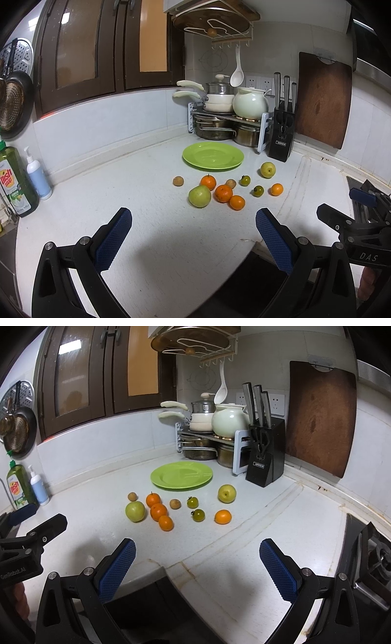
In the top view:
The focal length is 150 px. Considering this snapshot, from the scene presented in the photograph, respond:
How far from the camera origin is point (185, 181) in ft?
1.394

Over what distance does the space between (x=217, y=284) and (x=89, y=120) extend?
0.609m

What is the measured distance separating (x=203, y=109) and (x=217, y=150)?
0.258 meters

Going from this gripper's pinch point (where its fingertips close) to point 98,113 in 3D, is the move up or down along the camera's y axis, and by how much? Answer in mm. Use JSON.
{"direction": "up", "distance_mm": 230}

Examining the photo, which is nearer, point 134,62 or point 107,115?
point 107,115

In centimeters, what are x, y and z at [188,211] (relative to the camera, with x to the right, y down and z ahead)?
(-1.1, 10.4, 32.2)

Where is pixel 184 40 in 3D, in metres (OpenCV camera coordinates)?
(-0.051, -0.707, 0.632)

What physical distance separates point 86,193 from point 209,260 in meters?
0.384

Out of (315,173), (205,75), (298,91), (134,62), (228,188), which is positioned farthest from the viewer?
(205,75)

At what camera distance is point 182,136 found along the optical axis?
2.492 feet

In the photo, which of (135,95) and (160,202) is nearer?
(160,202)

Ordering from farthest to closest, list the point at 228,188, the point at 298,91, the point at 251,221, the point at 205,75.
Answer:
the point at 205,75, the point at 298,91, the point at 228,188, the point at 251,221

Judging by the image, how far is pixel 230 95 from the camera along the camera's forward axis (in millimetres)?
634

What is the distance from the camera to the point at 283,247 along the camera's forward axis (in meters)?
0.063

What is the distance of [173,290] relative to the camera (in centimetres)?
16.8

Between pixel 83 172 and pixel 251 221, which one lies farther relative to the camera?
pixel 83 172

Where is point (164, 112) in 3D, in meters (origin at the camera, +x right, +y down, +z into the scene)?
(-0.141, -0.250, 0.674)

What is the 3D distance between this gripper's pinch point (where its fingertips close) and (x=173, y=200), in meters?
0.236

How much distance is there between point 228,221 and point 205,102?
0.572 meters

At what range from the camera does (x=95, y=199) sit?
34.5cm

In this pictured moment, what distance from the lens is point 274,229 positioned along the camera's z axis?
0.075 meters

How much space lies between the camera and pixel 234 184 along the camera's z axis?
382 mm

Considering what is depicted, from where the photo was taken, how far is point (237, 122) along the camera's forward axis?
25.92 inches

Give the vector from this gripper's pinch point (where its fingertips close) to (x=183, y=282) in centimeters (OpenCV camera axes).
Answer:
(-1.6, 14.8, 5.2)

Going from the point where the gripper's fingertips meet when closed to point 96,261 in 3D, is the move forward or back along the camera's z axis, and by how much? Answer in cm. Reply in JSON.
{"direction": "back", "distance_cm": 7.8}

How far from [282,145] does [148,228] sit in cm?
53.2

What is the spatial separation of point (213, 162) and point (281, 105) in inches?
13.14
